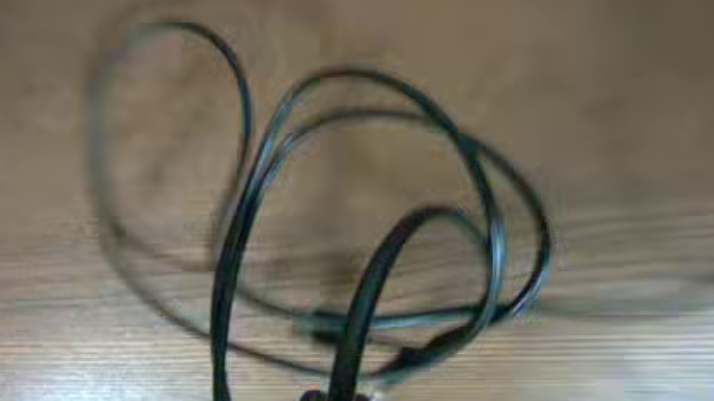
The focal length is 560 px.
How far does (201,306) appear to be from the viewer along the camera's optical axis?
0.760 ft

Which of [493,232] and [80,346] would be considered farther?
[80,346]

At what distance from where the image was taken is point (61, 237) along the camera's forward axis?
0.767 feet

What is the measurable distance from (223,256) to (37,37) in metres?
0.116

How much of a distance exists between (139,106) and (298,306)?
0.338 feet

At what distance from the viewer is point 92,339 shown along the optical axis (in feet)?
0.779

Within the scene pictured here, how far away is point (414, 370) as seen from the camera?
0.226 m

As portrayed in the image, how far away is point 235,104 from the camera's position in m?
0.222

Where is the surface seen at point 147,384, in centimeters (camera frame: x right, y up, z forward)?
(-9.0, -8.0, 23.7)

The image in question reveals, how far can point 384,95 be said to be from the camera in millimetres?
216

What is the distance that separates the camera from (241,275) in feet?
0.750

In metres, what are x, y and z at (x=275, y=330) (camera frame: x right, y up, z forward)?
(-0.034, -0.054, 0.230)

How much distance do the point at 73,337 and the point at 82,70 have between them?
0.113 metres

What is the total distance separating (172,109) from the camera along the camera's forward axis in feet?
0.735

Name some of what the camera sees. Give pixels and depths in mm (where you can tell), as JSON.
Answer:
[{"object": "cables", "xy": [374, 171]}, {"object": "wooden table", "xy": [694, 52], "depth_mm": 205}]

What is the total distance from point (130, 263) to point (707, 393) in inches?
9.37

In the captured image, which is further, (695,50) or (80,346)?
(80,346)

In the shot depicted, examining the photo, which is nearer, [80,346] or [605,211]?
[605,211]
